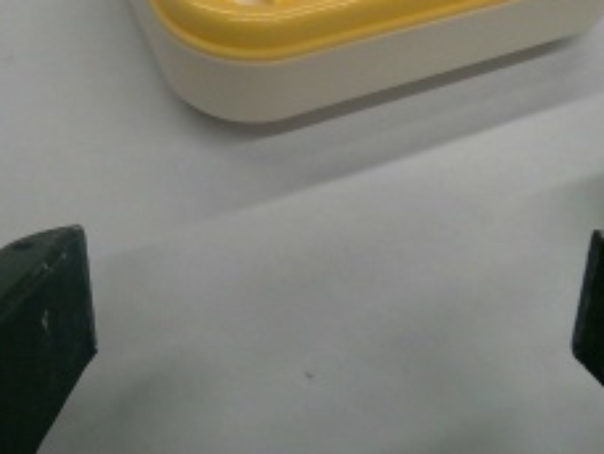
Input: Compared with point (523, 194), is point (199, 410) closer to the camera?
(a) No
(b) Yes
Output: b
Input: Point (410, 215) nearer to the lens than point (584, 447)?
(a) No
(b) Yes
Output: a
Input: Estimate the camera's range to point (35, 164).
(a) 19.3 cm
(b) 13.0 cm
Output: a
